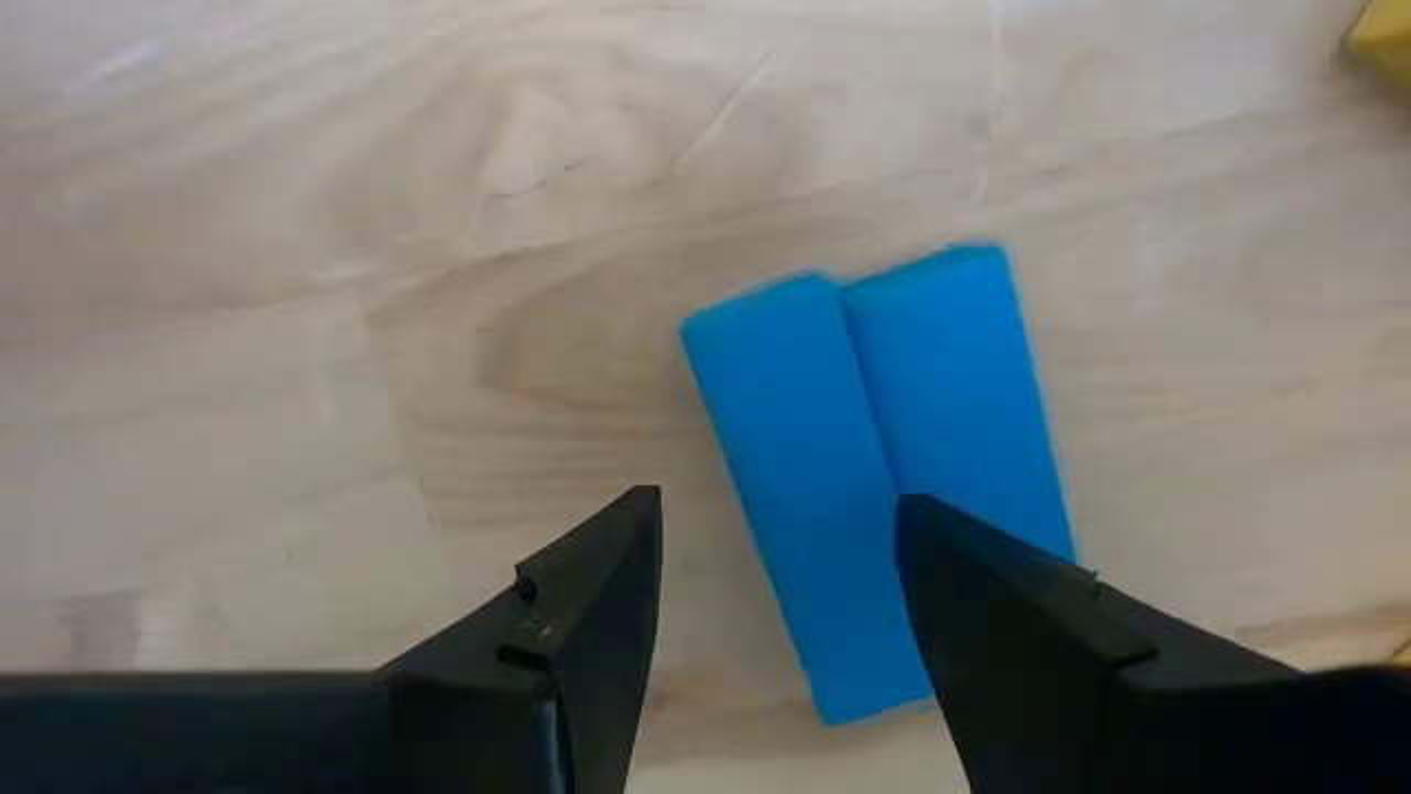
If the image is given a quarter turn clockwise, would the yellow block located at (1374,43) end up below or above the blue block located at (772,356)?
below
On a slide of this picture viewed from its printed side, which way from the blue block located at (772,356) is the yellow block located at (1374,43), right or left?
right
